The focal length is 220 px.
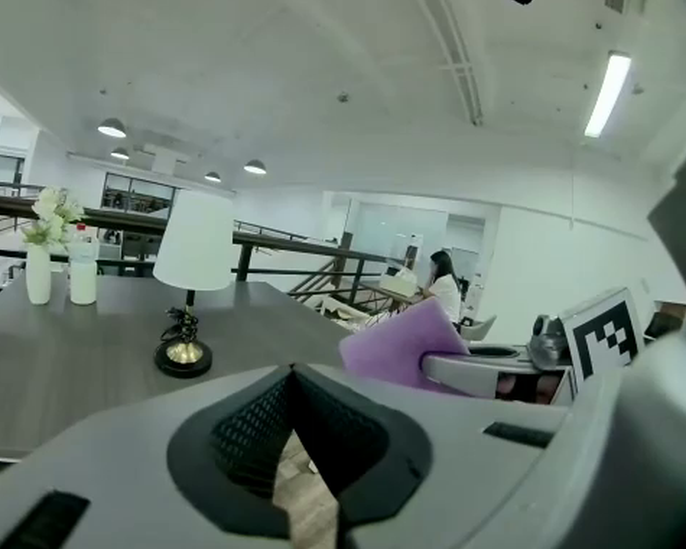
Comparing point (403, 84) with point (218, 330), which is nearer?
point (218, 330)

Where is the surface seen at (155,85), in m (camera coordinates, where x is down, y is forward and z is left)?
(-3.236, 2.006, 3.039)

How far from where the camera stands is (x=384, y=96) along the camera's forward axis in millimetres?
2800

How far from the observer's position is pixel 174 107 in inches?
106.89

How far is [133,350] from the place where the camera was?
343 mm

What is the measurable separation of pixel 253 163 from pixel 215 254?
15.219 feet

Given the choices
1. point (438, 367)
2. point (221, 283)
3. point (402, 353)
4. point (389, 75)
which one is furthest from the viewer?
point (389, 75)

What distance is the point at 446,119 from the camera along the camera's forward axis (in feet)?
10.237

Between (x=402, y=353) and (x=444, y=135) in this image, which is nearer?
(x=402, y=353)

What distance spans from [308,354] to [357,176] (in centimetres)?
399.9

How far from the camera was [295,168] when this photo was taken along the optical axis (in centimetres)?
463.7

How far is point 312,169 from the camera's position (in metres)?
4.439

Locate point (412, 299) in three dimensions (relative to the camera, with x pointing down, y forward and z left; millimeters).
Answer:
(232, 2004, -633)

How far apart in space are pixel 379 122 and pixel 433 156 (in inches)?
47.41

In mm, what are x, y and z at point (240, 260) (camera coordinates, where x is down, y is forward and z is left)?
(-76, 1195, 607)

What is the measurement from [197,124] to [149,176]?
95.69 inches

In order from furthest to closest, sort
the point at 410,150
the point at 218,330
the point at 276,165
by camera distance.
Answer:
the point at 276,165
the point at 410,150
the point at 218,330

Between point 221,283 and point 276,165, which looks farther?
point 276,165

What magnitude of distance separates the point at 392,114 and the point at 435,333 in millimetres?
4207

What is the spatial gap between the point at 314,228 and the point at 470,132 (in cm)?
365.6

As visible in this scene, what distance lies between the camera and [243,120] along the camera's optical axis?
3.535 m

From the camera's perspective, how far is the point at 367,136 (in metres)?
3.764

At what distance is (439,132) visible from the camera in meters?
3.230
